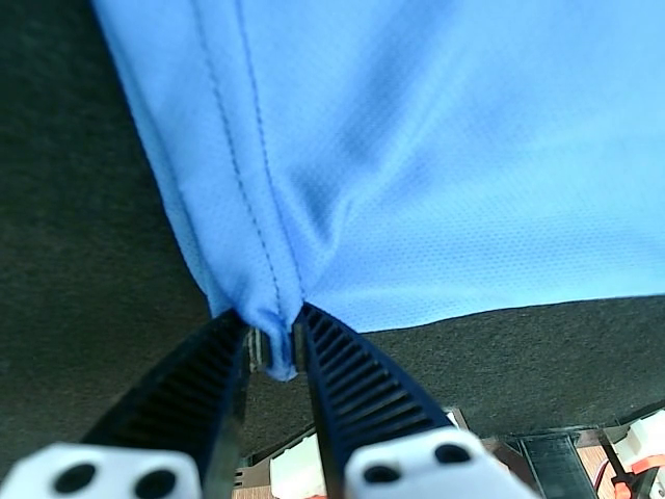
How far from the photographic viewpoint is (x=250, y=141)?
106 millimetres

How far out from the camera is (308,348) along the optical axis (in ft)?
0.370

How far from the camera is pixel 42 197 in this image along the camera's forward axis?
4.63 inches

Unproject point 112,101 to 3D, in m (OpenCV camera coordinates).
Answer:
(-0.046, -0.031, 0.105)

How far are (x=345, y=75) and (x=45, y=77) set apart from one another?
63 mm

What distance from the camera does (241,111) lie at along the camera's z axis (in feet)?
0.335

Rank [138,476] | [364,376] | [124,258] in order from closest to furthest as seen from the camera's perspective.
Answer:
[138,476] → [364,376] → [124,258]

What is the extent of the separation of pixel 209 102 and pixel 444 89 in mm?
56

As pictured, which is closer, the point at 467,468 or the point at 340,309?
the point at 467,468

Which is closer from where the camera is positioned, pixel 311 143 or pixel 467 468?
pixel 467 468

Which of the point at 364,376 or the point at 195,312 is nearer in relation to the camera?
the point at 364,376

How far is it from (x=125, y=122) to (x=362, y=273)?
7.3 cm

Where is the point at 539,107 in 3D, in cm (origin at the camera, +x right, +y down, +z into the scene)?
(5.6, -3.4, 12.1)

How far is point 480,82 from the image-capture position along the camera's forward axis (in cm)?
11.6

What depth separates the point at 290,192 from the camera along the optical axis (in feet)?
0.378

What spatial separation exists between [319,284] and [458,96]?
6.1 cm

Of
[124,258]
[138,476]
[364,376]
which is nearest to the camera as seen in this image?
[138,476]

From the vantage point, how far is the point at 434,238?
0.136 m

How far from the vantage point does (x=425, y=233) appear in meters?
0.134

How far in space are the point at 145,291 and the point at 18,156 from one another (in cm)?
5.3

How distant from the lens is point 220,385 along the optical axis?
3.82 inches

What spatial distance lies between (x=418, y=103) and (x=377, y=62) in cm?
1.5

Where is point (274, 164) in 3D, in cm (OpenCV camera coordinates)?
(-1.1, -1.8, 11.1)
